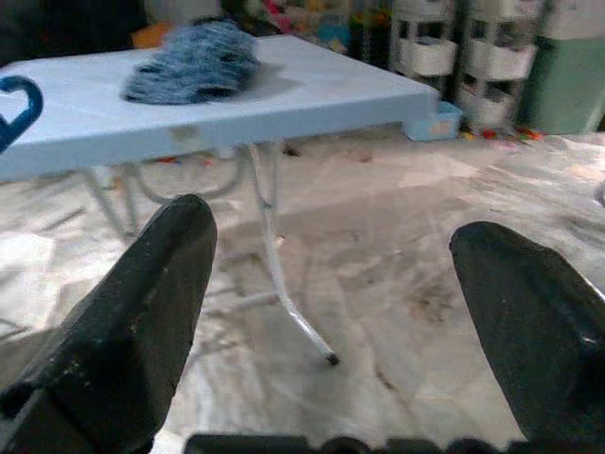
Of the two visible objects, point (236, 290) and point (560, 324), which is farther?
point (236, 290)

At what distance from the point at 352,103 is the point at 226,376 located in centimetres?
75.7

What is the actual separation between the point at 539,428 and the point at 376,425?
2.929 ft

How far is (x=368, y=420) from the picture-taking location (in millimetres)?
860

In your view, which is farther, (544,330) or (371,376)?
(371,376)

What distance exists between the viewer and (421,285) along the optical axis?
120.2cm

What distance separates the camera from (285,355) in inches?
39.87

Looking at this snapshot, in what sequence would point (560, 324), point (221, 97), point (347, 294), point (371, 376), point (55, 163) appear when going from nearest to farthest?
1. point (560, 324)
2. point (55, 163)
3. point (221, 97)
4. point (371, 376)
5. point (347, 294)

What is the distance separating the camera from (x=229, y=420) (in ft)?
2.882

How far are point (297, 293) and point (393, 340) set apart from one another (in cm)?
32.5

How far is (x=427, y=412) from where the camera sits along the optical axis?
86.8cm

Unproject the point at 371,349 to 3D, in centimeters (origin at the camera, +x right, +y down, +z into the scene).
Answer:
(18.3, 33.8, 101.1)

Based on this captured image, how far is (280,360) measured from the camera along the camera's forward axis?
100.0 centimetres

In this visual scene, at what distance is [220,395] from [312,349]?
25.8 centimetres

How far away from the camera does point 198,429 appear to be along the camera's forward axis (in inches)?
34.06

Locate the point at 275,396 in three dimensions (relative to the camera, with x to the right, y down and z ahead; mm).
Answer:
(-63, 421, 920)

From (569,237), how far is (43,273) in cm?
188.2

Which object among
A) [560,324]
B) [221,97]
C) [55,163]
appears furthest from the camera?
[221,97]

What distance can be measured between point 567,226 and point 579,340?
1.679 m

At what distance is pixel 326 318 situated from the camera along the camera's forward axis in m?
1.111

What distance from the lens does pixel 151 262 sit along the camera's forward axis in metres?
0.069

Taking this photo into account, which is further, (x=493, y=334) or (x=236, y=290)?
(x=236, y=290)

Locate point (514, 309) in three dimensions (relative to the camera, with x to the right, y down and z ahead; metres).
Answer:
(0.043, 0.018, 0.077)
